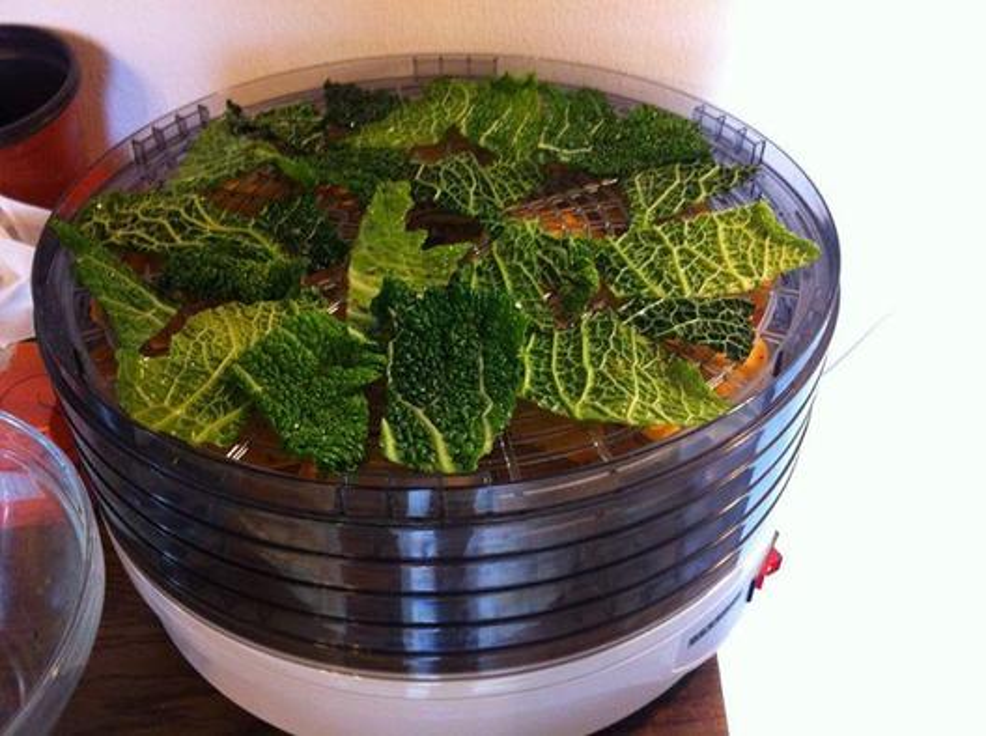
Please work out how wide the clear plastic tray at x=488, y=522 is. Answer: 30.0 cm.
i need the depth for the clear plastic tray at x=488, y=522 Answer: 67.8 cm.
